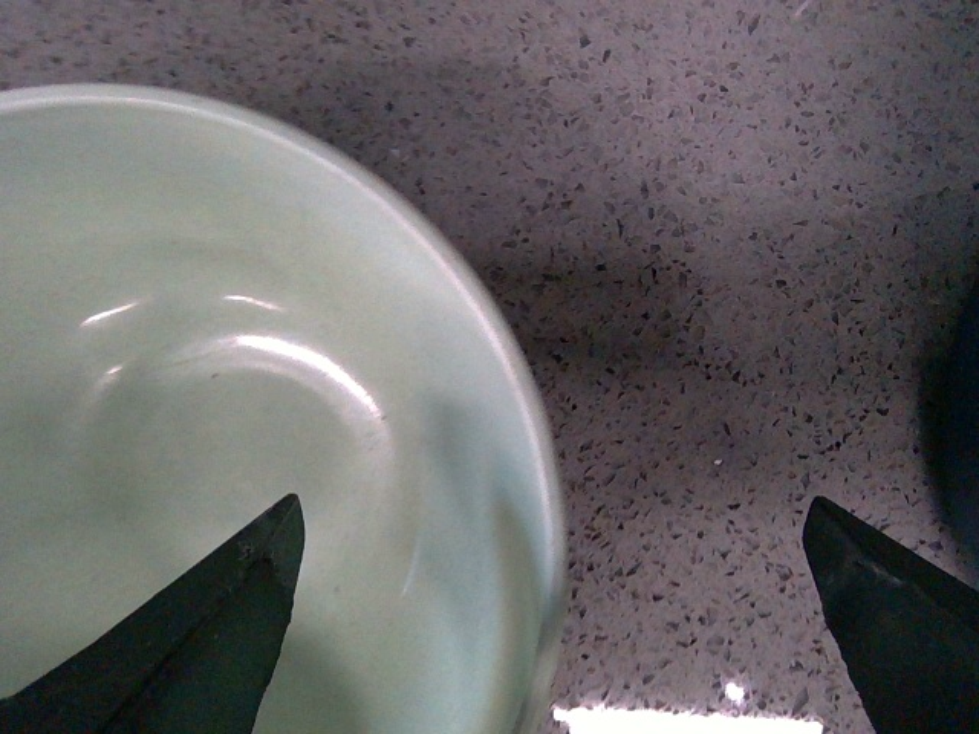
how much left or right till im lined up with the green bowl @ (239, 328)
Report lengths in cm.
Left: 6.1 cm.
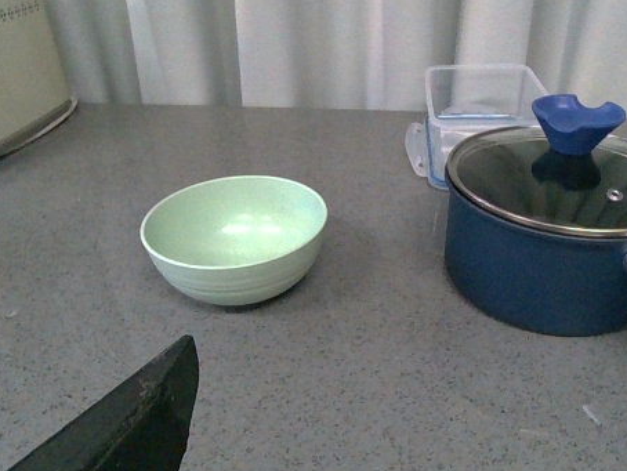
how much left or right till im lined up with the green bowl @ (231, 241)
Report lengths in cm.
Left: 12.3 cm.
